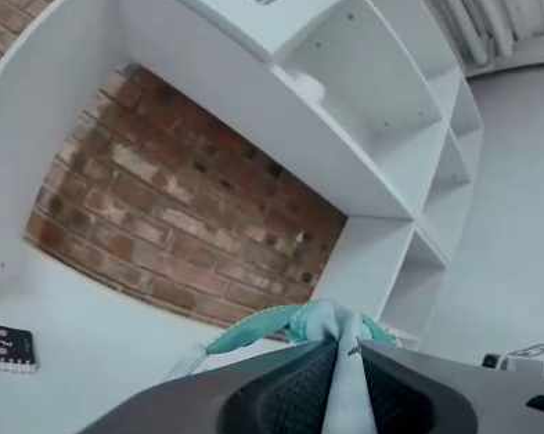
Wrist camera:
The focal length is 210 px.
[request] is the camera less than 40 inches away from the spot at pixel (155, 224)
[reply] yep
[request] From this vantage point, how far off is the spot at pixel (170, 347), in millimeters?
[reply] It's 428 millimeters away.
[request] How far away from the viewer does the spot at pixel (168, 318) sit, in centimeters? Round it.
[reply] Somewhere near 43 centimeters.
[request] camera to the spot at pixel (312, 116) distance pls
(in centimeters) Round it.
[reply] 30 centimeters, roughly.
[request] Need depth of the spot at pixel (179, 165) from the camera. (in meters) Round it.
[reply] About 0.51 meters.
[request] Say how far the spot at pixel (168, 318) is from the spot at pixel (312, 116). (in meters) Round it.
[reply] It comes to 0.48 meters.
